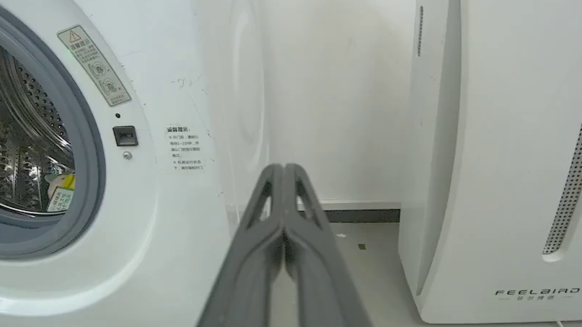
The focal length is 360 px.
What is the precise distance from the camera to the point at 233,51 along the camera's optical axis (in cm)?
44.5

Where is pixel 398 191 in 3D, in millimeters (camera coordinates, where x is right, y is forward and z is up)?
(280, 943, -74)

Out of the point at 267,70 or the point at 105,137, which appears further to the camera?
the point at 267,70

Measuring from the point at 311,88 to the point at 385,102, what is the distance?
0.175 m

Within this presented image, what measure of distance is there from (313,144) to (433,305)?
0.442 metres

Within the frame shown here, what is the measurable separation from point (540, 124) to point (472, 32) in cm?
15.8

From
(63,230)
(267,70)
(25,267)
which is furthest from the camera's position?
(267,70)

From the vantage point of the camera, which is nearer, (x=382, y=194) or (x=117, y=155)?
(x=117, y=155)

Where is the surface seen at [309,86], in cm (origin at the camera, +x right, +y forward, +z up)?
(4.4, 83.6, 18.3)

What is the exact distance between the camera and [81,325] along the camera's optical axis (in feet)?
1.543

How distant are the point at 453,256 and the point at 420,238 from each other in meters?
0.073

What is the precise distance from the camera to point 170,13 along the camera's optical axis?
0.291 metres

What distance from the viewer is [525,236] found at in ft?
1.848

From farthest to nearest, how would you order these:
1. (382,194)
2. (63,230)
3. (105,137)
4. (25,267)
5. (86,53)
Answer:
(382,194) > (25,267) > (63,230) > (105,137) > (86,53)

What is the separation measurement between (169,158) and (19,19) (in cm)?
19.1

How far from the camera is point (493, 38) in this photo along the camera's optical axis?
437 millimetres

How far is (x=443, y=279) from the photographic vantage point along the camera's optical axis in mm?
622

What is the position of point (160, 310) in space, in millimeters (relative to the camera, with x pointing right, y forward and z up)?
(-166, 449, -187)

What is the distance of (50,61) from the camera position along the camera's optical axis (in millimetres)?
332

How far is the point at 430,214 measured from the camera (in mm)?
613

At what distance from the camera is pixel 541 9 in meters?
0.418

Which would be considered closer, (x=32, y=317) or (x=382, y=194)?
(x=32, y=317)

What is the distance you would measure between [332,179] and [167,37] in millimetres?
698
